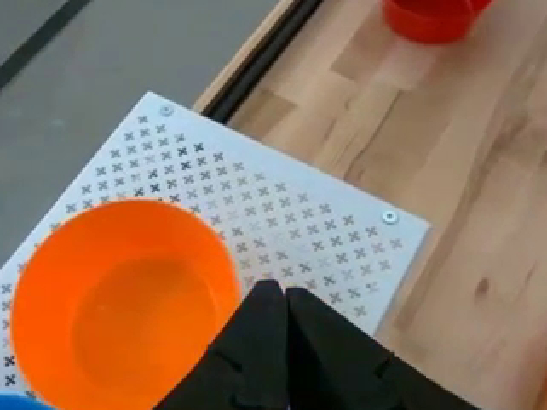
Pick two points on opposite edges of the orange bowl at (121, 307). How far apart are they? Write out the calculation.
Real size: about 12.0 cm
Opposite edges: (44, 402), (187, 211)
Size in pixels = sqrt((187 - 44)^2 + (402 - 211)^2) = 239 px
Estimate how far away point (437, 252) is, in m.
0.470
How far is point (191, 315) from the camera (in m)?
0.322
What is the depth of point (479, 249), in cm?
46.8
